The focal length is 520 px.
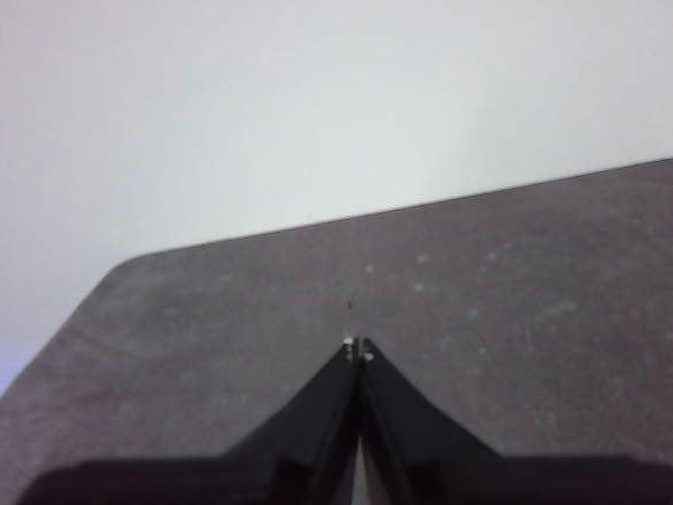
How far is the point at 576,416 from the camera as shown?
0.364 metres

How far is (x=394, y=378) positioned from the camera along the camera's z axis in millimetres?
108

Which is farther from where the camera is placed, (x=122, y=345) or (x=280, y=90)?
(x=280, y=90)

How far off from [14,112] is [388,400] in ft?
2.662

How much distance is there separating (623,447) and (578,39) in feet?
1.978

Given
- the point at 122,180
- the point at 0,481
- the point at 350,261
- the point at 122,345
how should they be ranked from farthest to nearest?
the point at 122,180, the point at 350,261, the point at 122,345, the point at 0,481

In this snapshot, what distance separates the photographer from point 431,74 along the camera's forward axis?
742 millimetres

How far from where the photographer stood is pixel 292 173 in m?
0.793

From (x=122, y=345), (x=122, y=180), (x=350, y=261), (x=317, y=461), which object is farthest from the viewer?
(x=122, y=180)

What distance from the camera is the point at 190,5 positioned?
694 millimetres

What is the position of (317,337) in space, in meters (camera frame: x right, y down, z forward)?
(-0.018, 0.084, 0.521)

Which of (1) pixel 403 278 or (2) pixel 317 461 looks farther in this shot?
(1) pixel 403 278

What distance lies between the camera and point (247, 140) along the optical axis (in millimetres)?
769

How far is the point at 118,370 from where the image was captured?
1.756 ft

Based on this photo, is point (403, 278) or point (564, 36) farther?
point (564, 36)

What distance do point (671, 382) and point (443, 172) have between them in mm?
488

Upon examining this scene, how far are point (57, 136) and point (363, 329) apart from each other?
1.747ft

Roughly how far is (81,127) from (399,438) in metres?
0.786

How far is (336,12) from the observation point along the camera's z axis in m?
0.704

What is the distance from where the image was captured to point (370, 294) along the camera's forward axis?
584 mm

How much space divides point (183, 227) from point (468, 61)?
487 mm

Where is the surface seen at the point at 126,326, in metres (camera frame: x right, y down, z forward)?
(-0.242, 0.085, 0.623)

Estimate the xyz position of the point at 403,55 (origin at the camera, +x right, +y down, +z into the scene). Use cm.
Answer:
(9.4, -27.5, 72.9)
